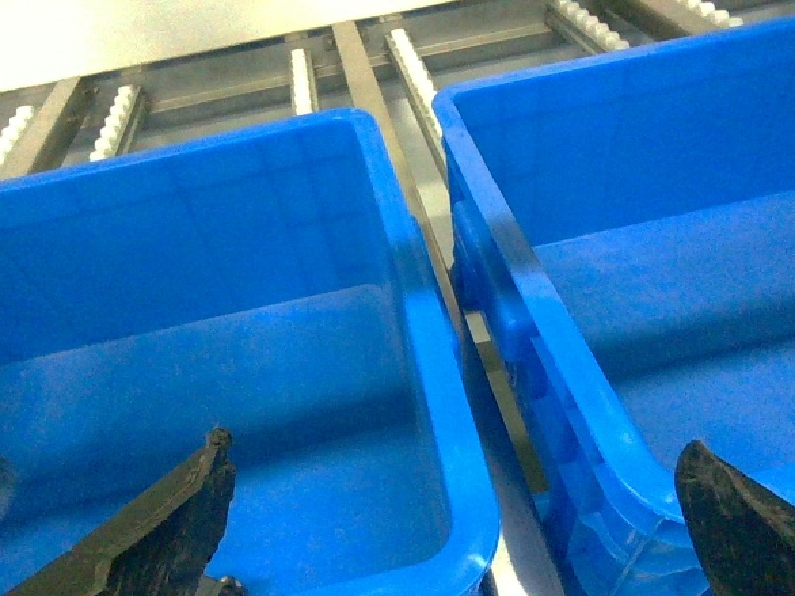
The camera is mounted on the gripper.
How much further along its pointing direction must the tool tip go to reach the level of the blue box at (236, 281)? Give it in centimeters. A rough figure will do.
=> 34 cm.
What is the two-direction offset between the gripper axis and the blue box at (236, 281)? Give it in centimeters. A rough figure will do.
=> Left 16 cm, then down 12 cm.
